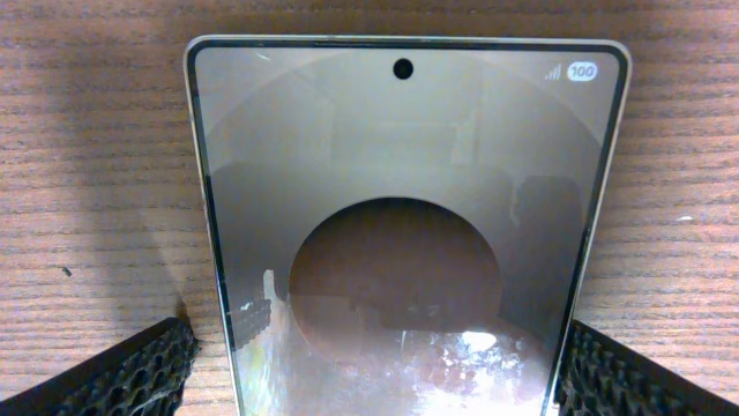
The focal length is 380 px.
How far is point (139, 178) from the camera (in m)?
0.081
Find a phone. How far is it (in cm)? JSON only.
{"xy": [404, 154], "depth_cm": 7.3}
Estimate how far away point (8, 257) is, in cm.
8.8
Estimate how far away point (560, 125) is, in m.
0.070
